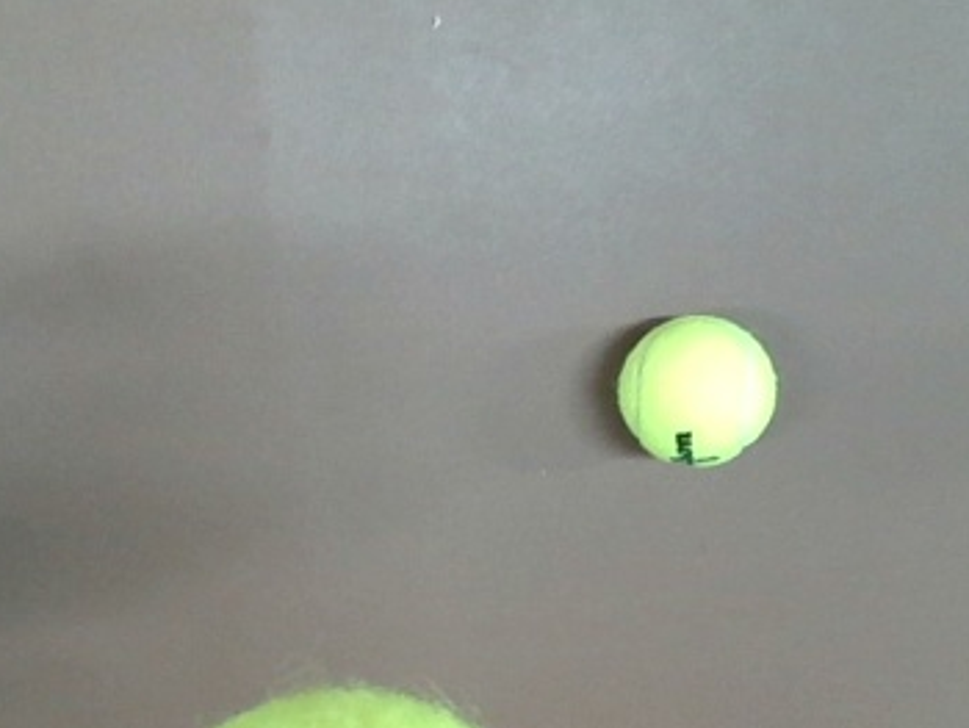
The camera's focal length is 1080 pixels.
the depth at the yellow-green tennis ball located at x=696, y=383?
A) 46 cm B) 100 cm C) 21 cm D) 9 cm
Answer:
A
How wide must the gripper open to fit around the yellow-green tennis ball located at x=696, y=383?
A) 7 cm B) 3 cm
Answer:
A
